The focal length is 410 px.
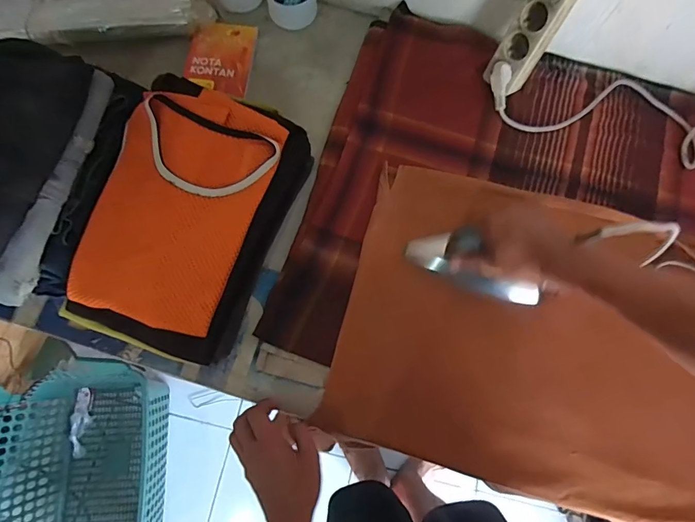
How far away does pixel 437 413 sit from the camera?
1.870ft

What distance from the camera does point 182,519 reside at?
1230 millimetres

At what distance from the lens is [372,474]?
120.1 cm

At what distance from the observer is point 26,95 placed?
465mm

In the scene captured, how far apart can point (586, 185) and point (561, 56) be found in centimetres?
23.0

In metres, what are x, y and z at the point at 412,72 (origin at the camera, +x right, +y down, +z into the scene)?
(0.107, -0.309, 0.669)

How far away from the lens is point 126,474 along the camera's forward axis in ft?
4.064

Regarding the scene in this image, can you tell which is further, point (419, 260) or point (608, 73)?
point (608, 73)

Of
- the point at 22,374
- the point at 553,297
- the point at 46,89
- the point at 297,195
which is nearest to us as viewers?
the point at 46,89

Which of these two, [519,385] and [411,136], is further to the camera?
[411,136]

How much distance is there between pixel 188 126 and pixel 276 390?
36.3 cm

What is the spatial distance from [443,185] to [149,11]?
1.827 ft

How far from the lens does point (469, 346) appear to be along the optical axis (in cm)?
59.0

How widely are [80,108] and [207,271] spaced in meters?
0.249

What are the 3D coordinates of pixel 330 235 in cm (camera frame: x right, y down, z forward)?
(-2.5, -3.8, 60.1)

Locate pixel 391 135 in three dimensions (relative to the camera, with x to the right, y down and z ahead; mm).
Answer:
(70, -200, 649)

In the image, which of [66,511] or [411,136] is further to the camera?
[66,511]

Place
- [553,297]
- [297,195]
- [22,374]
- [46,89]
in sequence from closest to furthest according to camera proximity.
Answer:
[46,89]
[553,297]
[297,195]
[22,374]

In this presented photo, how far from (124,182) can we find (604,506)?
729 millimetres

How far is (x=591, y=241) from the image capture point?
1.521 ft

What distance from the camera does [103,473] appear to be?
126.8 centimetres

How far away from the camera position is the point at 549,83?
676 millimetres

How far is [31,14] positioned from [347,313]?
690mm
